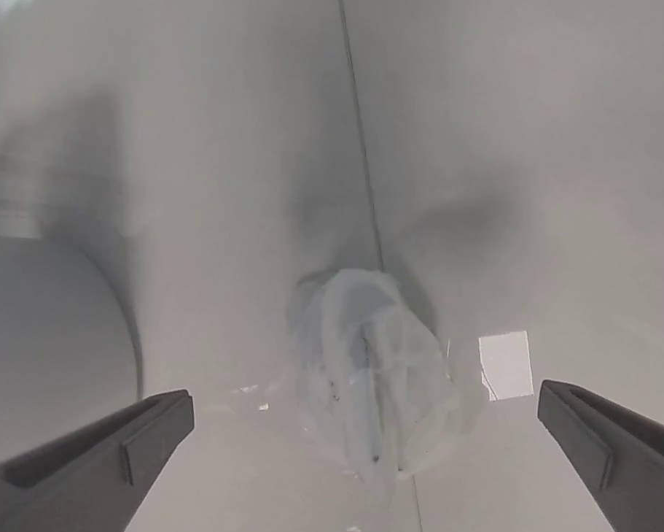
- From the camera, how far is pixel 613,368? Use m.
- 0.162 metres
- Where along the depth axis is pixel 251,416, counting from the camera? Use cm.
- 23.0 centimetres
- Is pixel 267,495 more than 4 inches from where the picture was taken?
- yes
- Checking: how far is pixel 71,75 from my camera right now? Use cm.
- 26.6 centimetres
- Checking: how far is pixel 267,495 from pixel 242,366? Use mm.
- 87 millimetres
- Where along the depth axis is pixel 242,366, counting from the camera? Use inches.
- 9.1 inches
